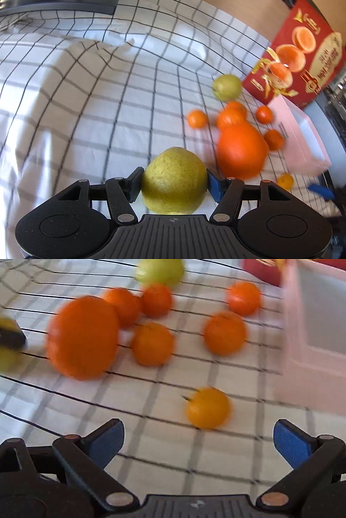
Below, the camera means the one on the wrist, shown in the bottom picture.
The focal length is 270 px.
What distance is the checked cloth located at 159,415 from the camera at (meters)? 0.217 m, roughly.
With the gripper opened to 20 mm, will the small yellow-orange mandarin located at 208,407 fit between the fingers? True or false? false
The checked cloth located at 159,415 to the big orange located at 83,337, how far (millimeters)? That's roughly 91 mm.
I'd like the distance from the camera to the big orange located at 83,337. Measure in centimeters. The big orange located at 83,337 sits about 20.5 cm away.
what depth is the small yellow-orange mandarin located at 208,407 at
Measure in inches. Somewhere near 7.7 in.
